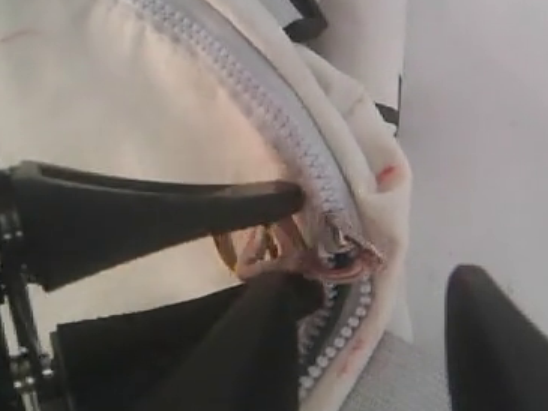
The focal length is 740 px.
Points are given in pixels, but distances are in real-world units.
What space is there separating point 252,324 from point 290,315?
0.52 inches

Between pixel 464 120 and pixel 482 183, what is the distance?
23mm

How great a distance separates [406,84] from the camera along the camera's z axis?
0.857ft

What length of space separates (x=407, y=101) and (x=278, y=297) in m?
0.17

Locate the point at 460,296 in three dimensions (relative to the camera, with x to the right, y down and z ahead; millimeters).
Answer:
(26, 13, 104)

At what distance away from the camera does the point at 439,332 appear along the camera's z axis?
0.26 metres

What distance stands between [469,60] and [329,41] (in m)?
0.05

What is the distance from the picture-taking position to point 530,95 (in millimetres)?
241

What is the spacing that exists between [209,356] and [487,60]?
18.6 centimetres

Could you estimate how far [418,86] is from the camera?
25.9 centimetres

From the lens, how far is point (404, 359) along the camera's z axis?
0.875 feet

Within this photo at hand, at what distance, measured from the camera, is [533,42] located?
23.9cm

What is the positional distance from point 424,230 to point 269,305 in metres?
0.17

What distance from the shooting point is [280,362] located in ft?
0.34

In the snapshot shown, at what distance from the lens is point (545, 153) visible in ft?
0.79

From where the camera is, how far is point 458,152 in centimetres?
25.4

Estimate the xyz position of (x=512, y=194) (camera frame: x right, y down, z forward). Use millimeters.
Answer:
(81, -4, 246)

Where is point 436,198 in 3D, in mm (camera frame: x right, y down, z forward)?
(57, -2, 258)
